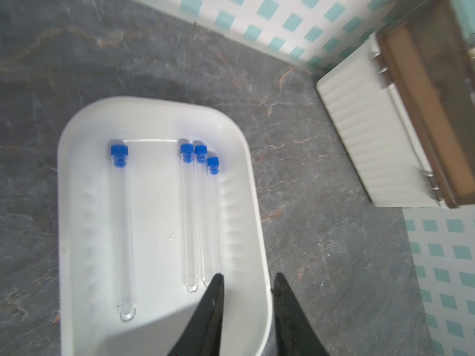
For alignment with the white tray at pixel (157,117), the direction of travel is left.
Ignoring sideways offset, the white tray at pixel (157,117) is ahead of the fingertips along the approach axis by 13.0 cm.
